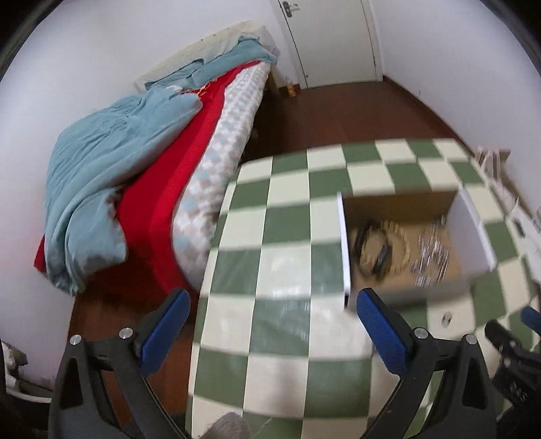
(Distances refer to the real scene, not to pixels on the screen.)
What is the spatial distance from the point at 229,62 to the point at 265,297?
188.6 centimetres

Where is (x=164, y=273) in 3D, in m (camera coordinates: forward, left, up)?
(0.408, 0.239, -0.097)

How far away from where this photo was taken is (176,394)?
1.893ft

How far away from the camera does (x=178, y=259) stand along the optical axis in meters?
0.38

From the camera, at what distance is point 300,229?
1.039 feet

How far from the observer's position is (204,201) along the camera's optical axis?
43.2cm

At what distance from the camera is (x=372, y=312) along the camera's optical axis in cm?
8.6

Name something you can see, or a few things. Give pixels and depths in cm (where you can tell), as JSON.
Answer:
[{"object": "green-and-cream checkered table", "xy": [287, 216], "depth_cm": 34.0}, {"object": "small silver ring", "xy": [447, 318]}, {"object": "open cardboard box", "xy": [398, 203], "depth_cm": 23.3}, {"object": "white door", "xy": [331, 41]}, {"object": "black bracelet", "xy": [375, 250]}, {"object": "bed", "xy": [142, 169], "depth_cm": 51.9}]

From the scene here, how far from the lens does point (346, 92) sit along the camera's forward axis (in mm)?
1571

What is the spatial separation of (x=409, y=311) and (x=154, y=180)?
0.59 m

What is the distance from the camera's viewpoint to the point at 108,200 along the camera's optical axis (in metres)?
0.40

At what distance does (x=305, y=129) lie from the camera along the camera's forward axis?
1322 mm

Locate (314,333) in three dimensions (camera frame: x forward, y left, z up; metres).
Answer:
(0.224, -0.051, -0.126)

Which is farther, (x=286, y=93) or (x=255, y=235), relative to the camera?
(x=286, y=93)

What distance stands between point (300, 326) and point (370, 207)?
0.575ft

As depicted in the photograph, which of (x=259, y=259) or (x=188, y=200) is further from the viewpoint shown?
(x=188, y=200)

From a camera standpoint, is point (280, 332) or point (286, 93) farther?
point (286, 93)

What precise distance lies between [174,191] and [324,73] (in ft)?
7.00
